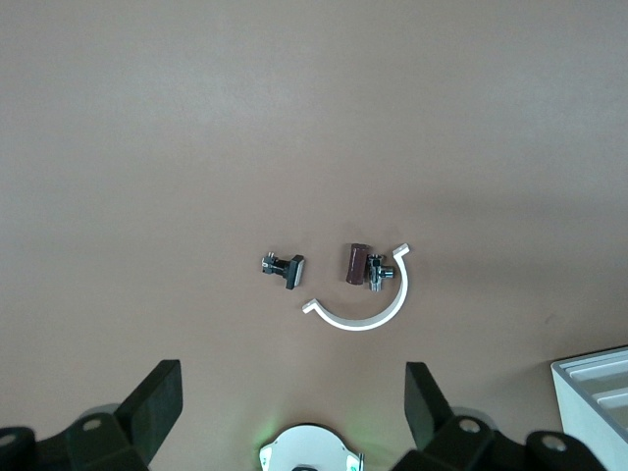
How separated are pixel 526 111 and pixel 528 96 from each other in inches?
0.79

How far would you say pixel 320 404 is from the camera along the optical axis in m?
0.69

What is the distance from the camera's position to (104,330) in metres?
0.68

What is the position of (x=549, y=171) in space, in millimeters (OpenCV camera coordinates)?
(346, -102, 561)

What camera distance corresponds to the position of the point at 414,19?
52.2 centimetres

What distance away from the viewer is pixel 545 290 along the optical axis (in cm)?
60.8

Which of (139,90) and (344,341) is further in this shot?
(344,341)

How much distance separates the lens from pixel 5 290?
677mm

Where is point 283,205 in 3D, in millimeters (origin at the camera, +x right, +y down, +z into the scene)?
(-54, -54, 603)

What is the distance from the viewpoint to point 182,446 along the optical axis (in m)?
0.74

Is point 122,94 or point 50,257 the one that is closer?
point 122,94

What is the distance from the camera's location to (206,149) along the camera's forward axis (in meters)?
0.59

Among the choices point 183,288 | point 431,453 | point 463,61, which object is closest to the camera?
point 431,453

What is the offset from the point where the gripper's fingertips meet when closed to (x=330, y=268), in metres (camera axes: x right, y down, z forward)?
(0.032, -0.015, 0.460)

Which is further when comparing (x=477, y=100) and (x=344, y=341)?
(x=344, y=341)

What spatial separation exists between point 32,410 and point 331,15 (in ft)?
2.94

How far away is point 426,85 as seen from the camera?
543 mm

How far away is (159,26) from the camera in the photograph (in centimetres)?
54.8

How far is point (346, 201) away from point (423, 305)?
0.21m

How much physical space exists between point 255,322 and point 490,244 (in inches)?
16.00

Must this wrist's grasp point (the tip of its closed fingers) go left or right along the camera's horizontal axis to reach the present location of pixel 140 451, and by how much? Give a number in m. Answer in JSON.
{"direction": "left", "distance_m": 0.047}

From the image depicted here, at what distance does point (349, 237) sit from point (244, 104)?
0.26 meters

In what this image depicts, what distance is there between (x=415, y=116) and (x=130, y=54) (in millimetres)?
433

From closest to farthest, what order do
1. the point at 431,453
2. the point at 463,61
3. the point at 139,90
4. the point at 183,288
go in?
the point at 431,453, the point at 463,61, the point at 139,90, the point at 183,288

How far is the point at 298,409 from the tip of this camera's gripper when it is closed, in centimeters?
59.0

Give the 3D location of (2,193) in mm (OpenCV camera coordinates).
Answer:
(-526, -77, 630)

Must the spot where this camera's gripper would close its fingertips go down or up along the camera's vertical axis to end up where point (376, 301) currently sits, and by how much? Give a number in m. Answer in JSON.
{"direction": "down", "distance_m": 0.041}
